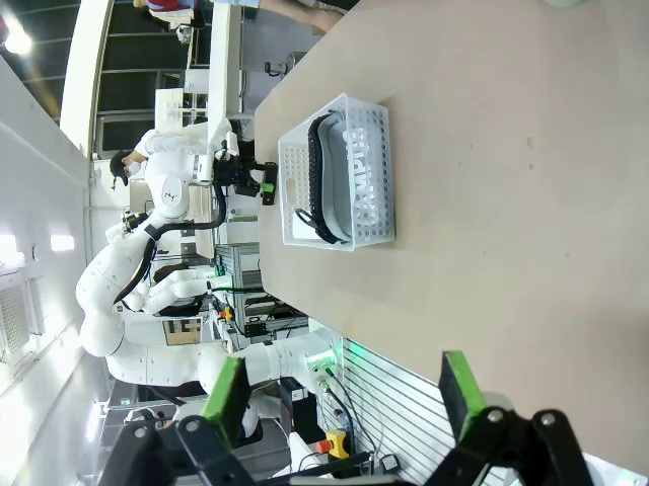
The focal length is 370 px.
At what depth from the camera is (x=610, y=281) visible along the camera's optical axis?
23.4cm

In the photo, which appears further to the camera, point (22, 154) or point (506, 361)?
point (22, 154)

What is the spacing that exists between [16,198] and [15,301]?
36.89 inches

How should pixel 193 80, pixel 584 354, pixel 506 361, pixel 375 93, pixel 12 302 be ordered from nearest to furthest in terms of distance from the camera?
1. pixel 584 354
2. pixel 506 361
3. pixel 375 93
4. pixel 12 302
5. pixel 193 80

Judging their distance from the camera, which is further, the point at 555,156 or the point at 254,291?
the point at 254,291

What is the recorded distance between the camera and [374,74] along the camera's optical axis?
0.511m

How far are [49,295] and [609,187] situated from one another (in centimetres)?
444.2

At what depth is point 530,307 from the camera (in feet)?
1.027

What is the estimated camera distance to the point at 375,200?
49.1 centimetres

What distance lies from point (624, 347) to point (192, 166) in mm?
920

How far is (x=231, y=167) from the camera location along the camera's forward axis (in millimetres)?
913

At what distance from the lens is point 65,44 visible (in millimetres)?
4291

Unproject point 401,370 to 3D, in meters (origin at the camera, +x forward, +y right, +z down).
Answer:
(0.757, 0.164, 0.256)

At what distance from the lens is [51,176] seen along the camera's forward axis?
347.3cm

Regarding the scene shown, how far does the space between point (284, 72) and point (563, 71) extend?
2.104m

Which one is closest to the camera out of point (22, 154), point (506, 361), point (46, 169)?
point (506, 361)

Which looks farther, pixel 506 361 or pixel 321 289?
pixel 321 289

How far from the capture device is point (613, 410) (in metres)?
0.224

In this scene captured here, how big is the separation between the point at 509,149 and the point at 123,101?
7.043 meters

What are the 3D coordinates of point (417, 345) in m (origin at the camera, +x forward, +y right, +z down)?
(0.481, 0.126, 0.128)

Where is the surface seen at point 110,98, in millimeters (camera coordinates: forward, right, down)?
(5421, -3900, -2785)

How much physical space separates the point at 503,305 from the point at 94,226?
669.6 centimetres

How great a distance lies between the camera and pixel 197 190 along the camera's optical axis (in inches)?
98.80
